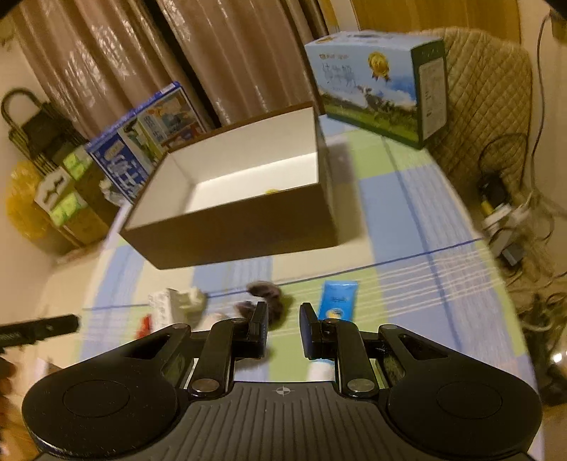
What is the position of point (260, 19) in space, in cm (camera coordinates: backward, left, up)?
(-101.8, 12.3, 119.0)

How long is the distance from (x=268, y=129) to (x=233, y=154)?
0.100m

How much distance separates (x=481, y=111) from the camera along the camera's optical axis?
48.6 centimetres

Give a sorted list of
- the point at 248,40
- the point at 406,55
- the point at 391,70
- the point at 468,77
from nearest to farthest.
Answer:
the point at 406,55, the point at 391,70, the point at 468,77, the point at 248,40

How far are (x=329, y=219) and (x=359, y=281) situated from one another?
8.9 centimetres

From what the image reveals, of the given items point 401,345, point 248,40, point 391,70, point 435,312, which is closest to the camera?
point 401,345

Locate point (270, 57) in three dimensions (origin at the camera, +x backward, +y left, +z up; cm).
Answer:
(-121.5, 7.5, 105.1)

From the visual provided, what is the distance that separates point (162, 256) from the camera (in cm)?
42.9

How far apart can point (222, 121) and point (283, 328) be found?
1.474m

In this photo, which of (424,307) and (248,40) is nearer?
(424,307)

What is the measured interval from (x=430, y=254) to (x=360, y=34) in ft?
1.484

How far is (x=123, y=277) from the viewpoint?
498 mm

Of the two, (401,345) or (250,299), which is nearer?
(401,345)

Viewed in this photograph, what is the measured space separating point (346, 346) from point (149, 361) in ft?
0.192

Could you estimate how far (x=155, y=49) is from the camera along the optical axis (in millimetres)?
1028

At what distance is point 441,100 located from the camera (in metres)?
0.385

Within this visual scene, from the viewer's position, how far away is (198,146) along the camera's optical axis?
0.519 metres

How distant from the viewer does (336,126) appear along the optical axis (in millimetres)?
569

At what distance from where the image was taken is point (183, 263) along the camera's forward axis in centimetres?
44.1

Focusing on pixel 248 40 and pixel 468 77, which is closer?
pixel 468 77

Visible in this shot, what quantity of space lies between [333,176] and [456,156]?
42.5cm

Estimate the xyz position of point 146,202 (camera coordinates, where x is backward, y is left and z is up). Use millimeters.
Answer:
(-460, 264, 83)

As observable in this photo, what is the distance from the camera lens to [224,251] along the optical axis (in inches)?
15.85
